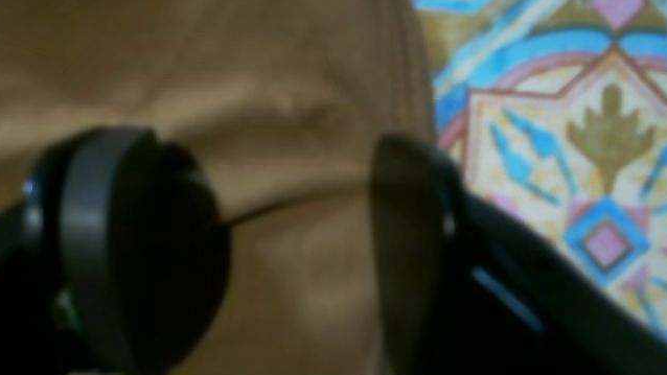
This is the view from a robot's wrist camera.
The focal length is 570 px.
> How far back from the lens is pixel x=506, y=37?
12.2 centimeters
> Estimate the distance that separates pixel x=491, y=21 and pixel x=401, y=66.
2.4 centimeters
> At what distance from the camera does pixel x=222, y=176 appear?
10.4 centimeters
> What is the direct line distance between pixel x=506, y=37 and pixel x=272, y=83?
5.0 centimeters
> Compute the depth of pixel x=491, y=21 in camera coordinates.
12.3 centimeters
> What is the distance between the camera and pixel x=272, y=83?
10.6 centimeters
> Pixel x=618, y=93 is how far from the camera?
12.2 centimeters
